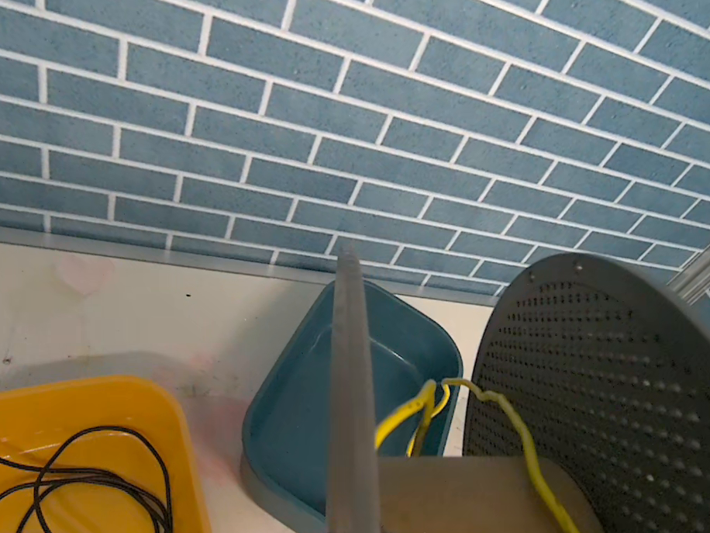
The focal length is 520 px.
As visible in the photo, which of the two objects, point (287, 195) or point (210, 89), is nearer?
point (210, 89)

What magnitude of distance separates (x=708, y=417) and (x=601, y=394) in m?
0.034

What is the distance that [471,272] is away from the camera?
2.414 ft

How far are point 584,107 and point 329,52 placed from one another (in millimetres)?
287

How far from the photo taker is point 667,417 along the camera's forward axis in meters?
0.101

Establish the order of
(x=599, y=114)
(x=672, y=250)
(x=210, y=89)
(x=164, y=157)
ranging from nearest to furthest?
(x=210, y=89)
(x=164, y=157)
(x=599, y=114)
(x=672, y=250)

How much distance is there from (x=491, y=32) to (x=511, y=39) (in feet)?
0.078

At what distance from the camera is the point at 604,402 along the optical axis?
0.403ft

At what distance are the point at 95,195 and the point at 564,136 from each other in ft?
1.690

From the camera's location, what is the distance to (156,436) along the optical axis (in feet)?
1.402

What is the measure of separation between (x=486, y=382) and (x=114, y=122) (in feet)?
1.417

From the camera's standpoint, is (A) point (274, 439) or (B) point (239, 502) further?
(A) point (274, 439)

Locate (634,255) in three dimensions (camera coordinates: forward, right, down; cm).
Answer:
(77.2, 41.4, -1.3)

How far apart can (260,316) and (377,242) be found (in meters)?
0.177

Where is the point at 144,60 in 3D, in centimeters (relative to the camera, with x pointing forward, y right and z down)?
(45.1, -18.4, -16.7)

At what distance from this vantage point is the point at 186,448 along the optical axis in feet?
1.271

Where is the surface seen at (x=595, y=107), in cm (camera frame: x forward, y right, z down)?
(56.5, 26.2, -16.0)

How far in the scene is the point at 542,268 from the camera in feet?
0.521

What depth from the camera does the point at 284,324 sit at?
576 mm

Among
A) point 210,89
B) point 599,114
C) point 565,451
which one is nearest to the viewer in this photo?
point 565,451

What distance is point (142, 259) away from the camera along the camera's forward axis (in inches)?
22.80

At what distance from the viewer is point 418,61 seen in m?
0.493

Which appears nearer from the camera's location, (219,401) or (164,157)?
(219,401)
